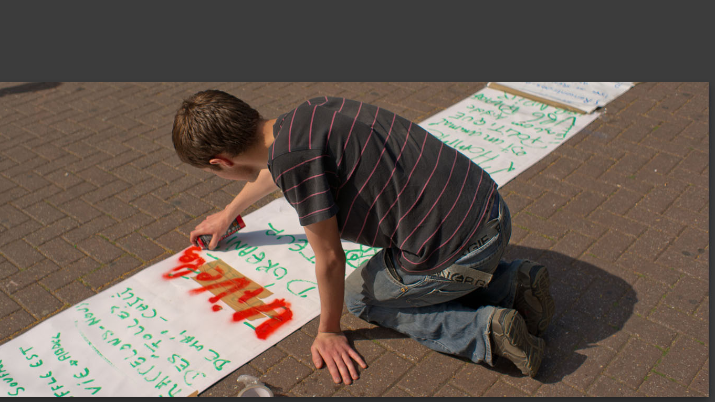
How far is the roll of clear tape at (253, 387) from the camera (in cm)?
276.0
